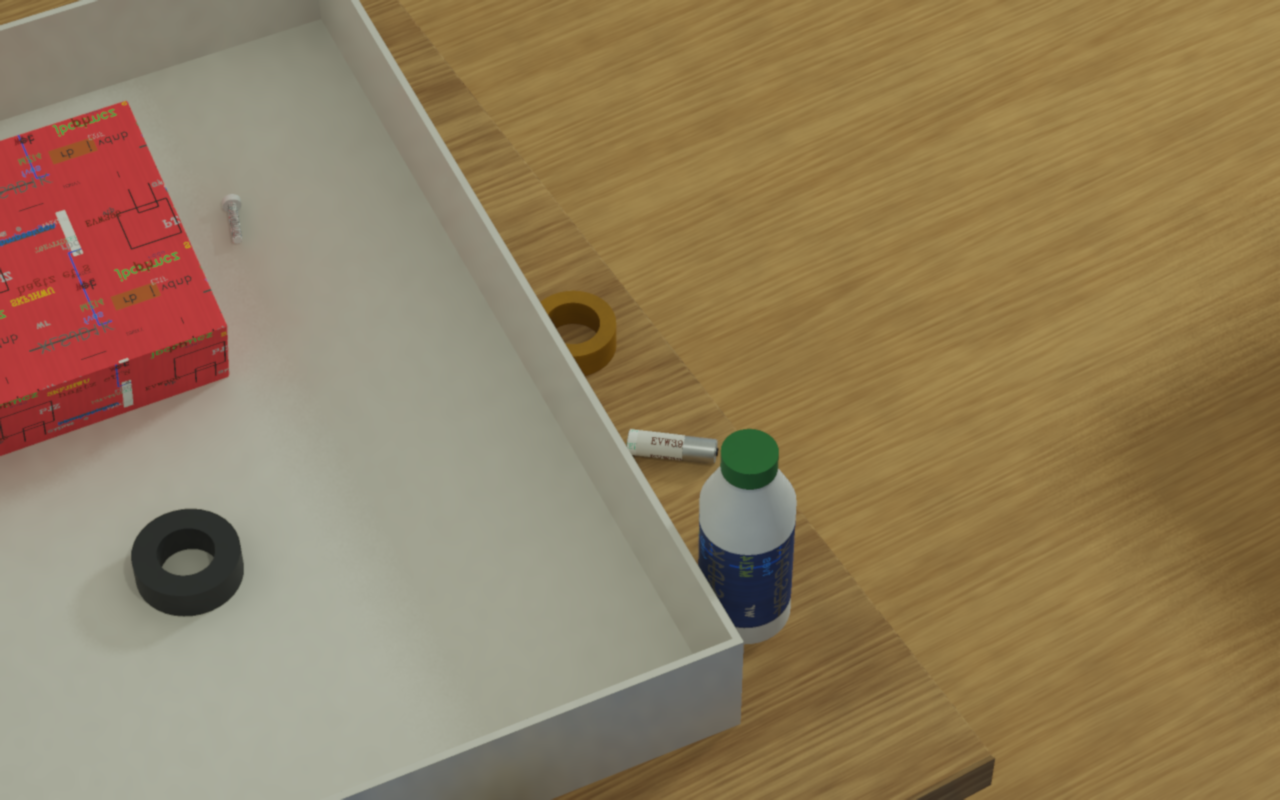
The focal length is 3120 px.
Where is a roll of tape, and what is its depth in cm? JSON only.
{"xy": [195, 586], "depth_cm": 168.7}
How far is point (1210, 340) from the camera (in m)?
2.802
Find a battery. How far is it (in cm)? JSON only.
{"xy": [672, 446], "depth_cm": 175.9}
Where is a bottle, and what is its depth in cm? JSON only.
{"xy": [749, 535], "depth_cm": 161.5}
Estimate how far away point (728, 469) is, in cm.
159.5
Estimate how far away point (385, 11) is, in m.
2.005
